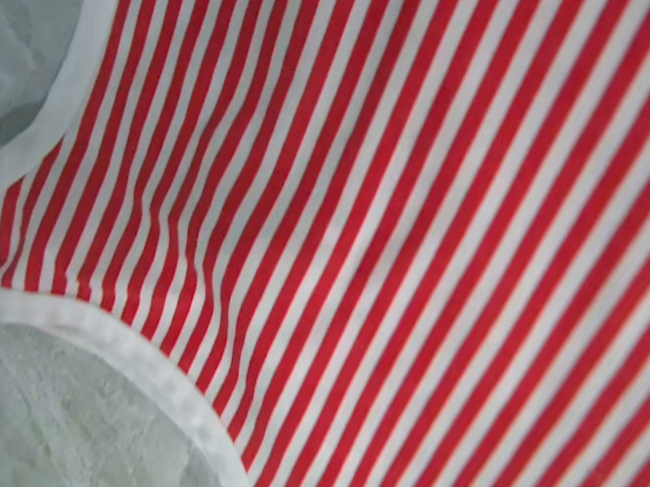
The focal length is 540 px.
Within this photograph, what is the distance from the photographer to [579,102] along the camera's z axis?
0.466 feet

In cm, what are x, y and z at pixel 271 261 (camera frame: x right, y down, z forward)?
(-1.8, 0.5, 18.1)

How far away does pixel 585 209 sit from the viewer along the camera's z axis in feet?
0.483

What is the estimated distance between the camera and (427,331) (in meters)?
0.169

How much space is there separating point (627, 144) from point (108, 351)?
7.55 inches

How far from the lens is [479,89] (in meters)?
0.149

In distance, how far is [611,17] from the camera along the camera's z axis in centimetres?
13.5

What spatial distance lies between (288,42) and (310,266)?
66mm

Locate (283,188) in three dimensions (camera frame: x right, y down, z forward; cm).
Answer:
(-1.4, -1.7, 17.4)

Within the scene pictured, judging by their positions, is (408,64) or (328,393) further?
(328,393)

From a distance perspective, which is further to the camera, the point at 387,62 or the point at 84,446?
the point at 84,446

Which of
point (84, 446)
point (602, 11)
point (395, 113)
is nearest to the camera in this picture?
point (602, 11)

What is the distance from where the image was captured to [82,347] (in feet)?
0.719

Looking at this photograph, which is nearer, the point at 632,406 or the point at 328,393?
the point at 632,406

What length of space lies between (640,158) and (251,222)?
0.114 meters

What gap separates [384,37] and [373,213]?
48mm

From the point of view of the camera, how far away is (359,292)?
17.4cm

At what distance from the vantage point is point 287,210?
17.5 cm

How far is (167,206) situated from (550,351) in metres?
0.132

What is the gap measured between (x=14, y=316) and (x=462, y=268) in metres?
0.188

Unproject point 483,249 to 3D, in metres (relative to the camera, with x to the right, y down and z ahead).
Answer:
(0.046, 0.001, 0.158)

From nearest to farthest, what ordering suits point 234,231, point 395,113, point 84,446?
point 395,113 → point 234,231 → point 84,446

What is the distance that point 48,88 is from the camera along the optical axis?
197mm
